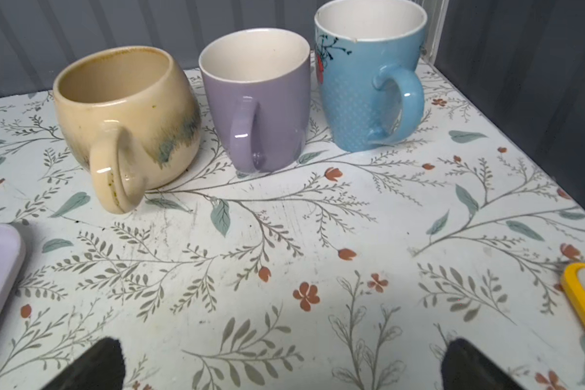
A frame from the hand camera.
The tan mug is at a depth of 21.5 centimetres.
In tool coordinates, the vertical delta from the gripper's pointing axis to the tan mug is 1.9 centimetres up.
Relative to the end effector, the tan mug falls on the left.
